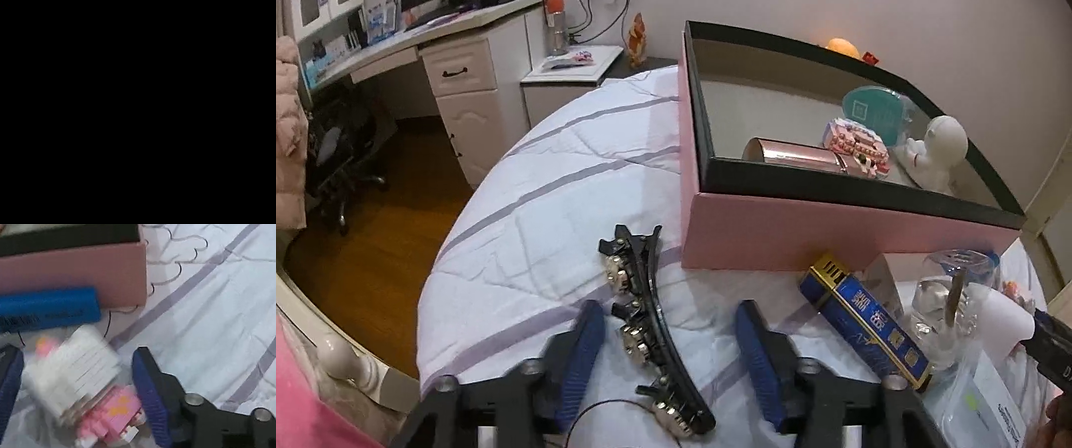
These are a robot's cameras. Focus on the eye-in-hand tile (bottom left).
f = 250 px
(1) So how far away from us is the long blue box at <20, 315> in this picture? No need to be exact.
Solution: 13 centimeters or so.
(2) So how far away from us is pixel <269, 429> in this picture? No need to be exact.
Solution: 7 centimeters or so.
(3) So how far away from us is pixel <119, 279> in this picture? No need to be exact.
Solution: 13 centimeters or so.
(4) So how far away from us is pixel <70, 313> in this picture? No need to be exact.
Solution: 13 centimeters or so.
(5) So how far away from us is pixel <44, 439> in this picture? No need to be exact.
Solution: 11 centimeters or so.
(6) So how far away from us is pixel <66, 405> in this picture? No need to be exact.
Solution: 9 centimeters or so.
